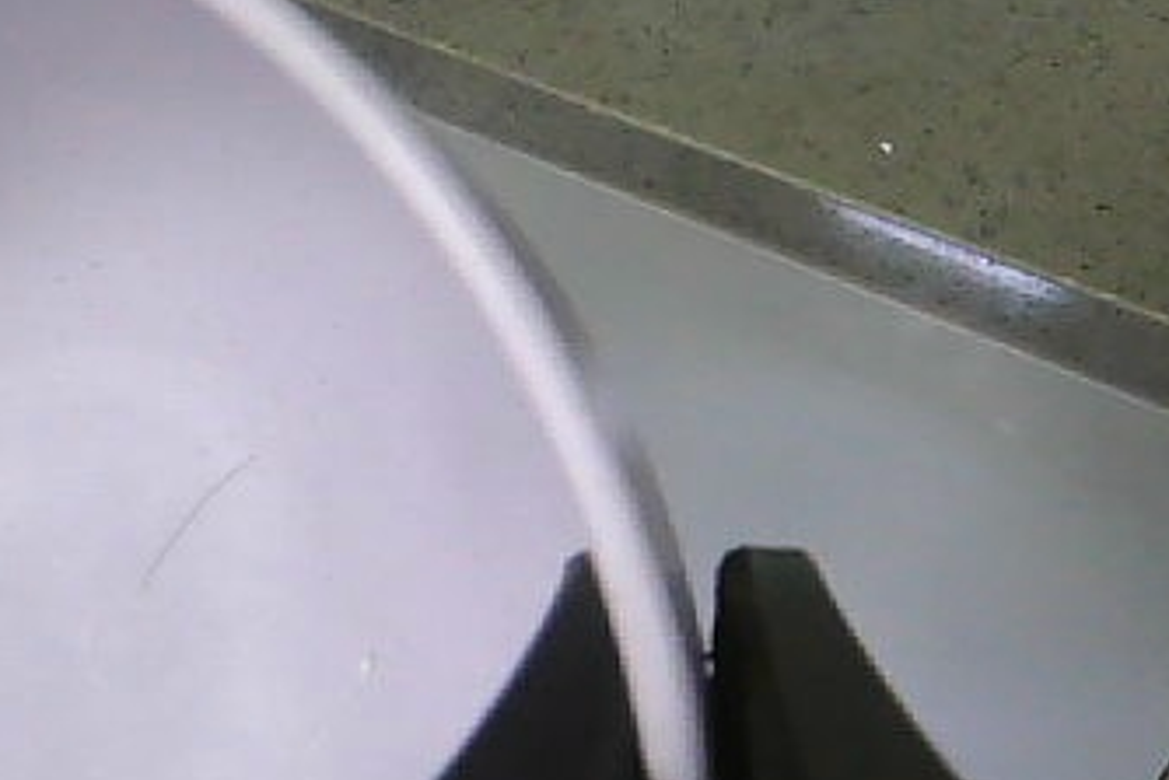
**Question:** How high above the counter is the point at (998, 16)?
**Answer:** 0.0 centimetres

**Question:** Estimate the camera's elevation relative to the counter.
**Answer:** 45.0 centimetres

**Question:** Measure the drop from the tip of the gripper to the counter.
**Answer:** 33.3 centimetres

